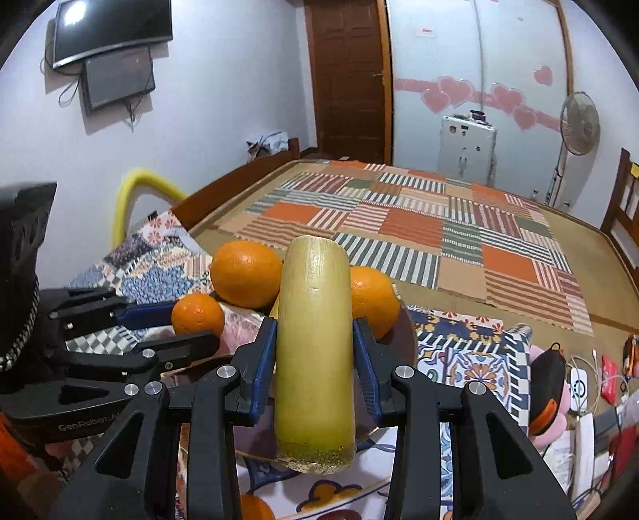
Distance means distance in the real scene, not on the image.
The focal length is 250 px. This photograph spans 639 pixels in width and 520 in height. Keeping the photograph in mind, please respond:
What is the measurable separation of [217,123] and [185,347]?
1747 millimetres

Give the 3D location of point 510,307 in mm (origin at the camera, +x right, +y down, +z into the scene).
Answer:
(439, 92, 411)

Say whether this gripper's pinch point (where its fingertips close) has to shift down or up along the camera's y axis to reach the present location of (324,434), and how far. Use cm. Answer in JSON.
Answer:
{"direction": "down", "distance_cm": 2.8}

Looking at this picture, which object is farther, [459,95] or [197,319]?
[459,95]

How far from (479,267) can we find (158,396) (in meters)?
0.654

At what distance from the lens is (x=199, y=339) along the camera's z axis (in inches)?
5.08

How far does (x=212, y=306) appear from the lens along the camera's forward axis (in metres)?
0.148

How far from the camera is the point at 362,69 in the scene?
6.003ft

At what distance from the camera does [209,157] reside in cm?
144.8

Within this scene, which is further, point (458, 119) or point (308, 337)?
point (458, 119)

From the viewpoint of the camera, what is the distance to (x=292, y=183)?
100.1 cm

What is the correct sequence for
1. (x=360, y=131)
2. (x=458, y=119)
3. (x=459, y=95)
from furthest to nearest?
(x=360, y=131), (x=459, y=95), (x=458, y=119)

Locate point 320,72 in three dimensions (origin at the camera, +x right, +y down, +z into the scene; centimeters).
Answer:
(8.6, -203.4, 202.0)

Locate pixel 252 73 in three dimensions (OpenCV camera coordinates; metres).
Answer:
(-0.485, -1.547, 1.505)

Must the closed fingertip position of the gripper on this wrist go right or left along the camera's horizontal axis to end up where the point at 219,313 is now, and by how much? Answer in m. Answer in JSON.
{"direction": "left", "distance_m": 0.061}

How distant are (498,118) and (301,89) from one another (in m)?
1.965

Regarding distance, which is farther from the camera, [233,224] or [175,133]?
[175,133]

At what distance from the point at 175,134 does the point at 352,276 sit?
1.509 meters

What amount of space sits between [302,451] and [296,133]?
8.903ft

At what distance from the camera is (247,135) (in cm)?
171.7

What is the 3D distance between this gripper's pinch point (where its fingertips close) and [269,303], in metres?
0.085

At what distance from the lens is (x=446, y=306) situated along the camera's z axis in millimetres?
444

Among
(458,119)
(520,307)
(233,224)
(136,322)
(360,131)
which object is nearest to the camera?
(136,322)

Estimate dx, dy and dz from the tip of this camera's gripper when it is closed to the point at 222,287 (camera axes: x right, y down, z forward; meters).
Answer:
(-0.076, -0.018, 0.066)

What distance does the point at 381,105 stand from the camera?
200.5 cm

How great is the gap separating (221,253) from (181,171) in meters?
1.413

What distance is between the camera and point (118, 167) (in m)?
0.885
